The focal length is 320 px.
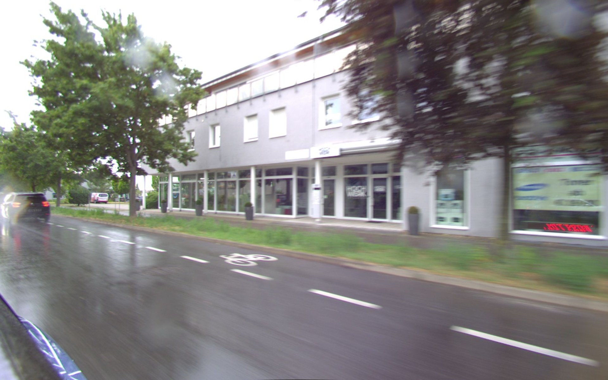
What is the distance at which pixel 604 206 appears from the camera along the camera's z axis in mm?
8764

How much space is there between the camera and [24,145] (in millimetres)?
24657

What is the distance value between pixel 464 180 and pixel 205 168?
52.2 feet

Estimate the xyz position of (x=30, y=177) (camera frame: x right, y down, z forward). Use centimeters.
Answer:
(-2600, -104, 3056)

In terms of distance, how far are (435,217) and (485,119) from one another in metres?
7.14

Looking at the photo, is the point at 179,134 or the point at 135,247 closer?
the point at 135,247

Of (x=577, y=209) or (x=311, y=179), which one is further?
(x=311, y=179)

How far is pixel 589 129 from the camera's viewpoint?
16.7 feet

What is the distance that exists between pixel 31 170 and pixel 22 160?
1019 millimetres

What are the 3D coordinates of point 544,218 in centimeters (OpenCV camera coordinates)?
(760, 90, 979)

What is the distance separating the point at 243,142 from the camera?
19.1 m

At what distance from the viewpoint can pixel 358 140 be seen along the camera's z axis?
45.2ft

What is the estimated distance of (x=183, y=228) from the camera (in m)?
13.1

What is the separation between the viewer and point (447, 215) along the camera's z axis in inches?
456

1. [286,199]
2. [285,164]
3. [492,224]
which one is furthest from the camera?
[286,199]

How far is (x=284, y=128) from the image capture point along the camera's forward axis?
17008mm

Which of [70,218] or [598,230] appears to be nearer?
[598,230]

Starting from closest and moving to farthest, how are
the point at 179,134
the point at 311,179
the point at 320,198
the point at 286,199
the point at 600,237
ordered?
the point at 600,237 → the point at 320,198 → the point at 311,179 → the point at 179,134 → the point at 286,199

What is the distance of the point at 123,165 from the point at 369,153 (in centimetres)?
1608

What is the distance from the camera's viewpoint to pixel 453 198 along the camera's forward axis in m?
11.4

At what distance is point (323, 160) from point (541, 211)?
8.47 m

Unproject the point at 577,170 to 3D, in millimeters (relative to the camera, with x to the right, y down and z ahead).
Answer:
(8059, -521, 9156)

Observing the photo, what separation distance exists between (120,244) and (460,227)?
448 inches
